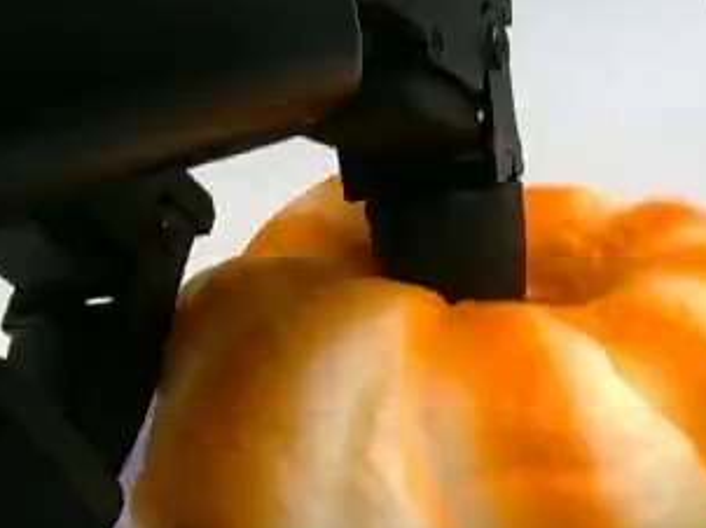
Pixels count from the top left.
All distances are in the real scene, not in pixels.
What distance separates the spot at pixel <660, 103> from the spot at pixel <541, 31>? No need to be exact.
I get 8 cm.

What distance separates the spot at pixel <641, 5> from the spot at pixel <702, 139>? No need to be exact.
I get 12 cm.

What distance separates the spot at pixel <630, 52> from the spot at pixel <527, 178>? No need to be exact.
I get 11 cm.

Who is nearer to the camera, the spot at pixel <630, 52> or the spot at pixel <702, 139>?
The spot at pixel <702, 139> is in front.

